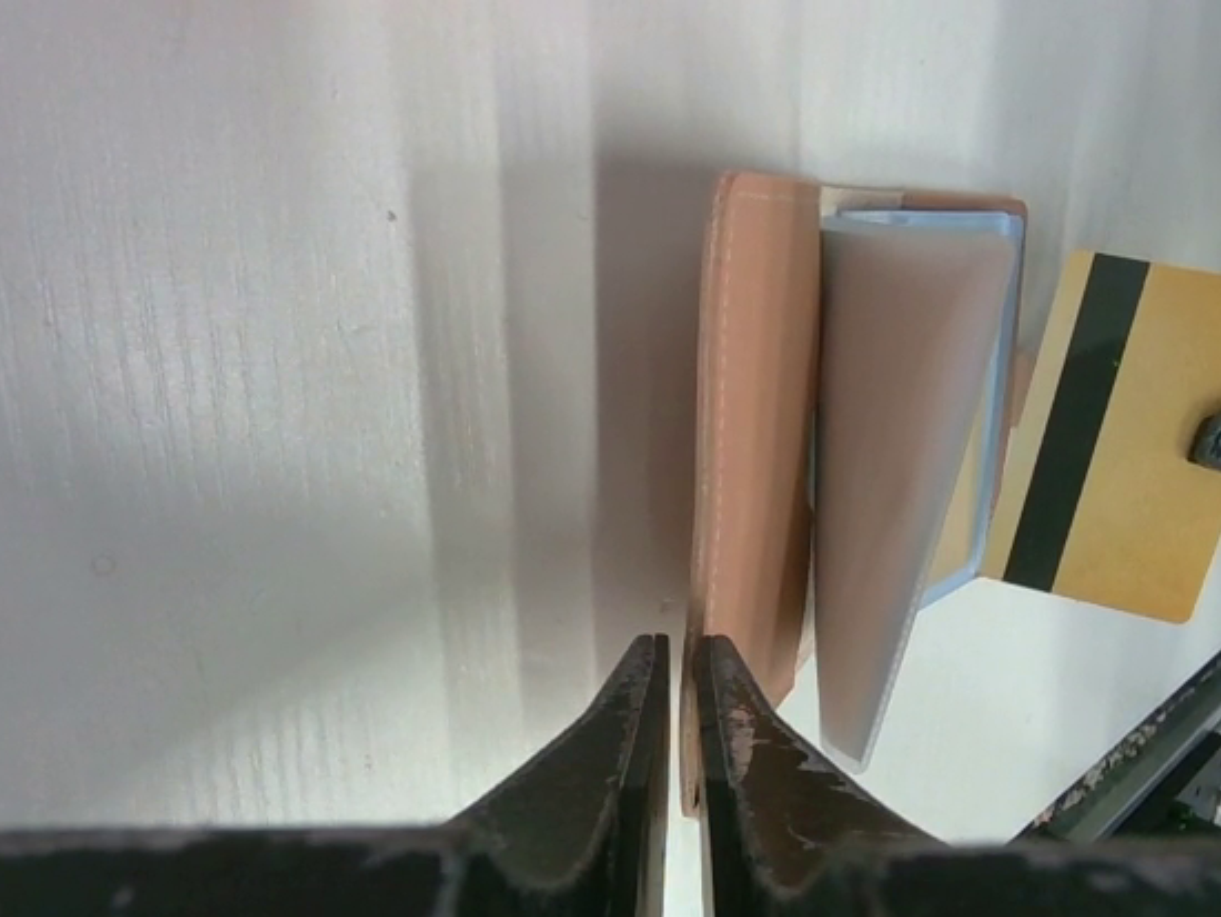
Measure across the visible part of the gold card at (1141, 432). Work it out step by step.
True size ≈ 8.5 cm
Edge pixels: (1087, 602), (1193, 270)
Apparent size = √((1193 - 1087)² + (602 - 270)²) = 349 px
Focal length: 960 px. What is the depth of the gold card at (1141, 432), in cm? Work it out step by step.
Depth = focal length × true size / apparent size = 960 × 8.5 / 349 = 23.4 cm
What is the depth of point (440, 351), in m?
0.144
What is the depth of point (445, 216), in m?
0.140
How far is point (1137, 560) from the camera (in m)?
0.245
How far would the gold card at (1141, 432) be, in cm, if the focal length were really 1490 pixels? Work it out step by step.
Depth = focal length × true size / apparent size = 1490 × 8.5 / 349 = 36.3 cm
